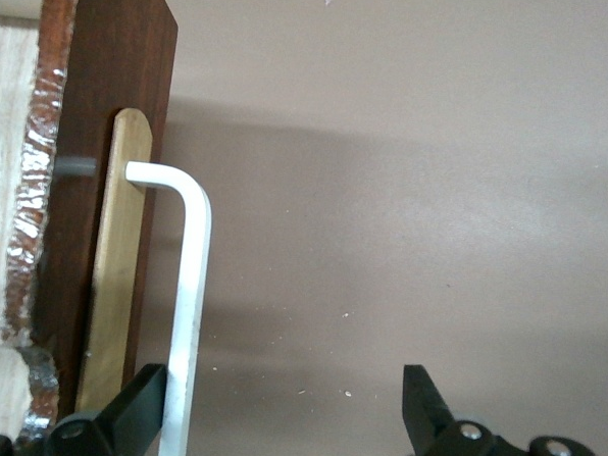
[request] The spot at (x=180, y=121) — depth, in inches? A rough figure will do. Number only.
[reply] 12
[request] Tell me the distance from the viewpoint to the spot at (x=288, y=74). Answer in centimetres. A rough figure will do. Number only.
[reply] 30
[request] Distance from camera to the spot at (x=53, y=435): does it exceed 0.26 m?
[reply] no
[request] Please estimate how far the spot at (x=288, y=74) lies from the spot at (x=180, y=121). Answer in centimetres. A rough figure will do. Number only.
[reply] 9
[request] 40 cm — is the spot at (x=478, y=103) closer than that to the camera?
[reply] yes
